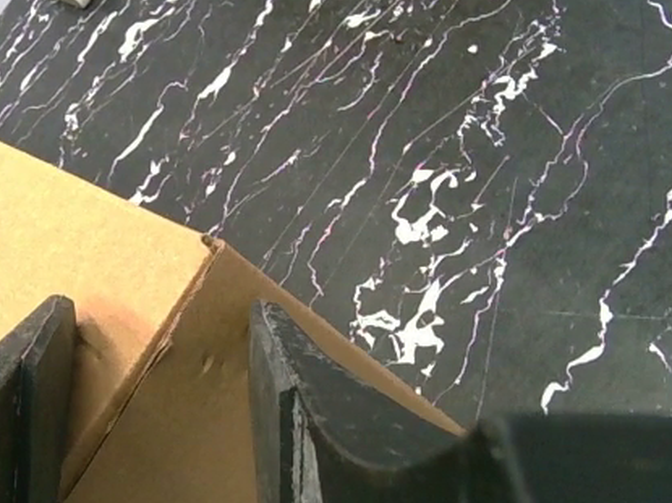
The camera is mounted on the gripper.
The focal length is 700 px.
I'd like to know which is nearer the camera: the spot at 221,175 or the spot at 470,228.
the spot at 470,228
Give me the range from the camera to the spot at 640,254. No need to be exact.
approximately 28cm
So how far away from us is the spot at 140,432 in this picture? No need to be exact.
approximately 13cm
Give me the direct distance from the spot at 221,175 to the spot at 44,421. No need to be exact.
approximately 30cm
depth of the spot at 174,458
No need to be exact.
approximately 14cm
